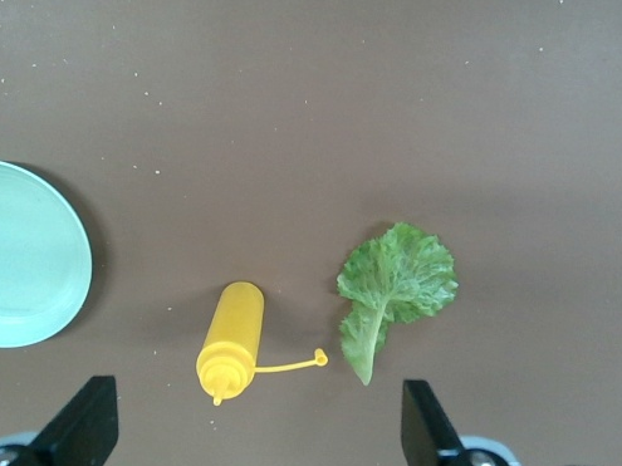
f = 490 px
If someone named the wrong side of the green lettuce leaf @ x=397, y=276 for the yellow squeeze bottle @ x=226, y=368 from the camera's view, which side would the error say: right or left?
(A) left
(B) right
B
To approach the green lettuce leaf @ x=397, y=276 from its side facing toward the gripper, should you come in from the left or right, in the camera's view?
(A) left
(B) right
A
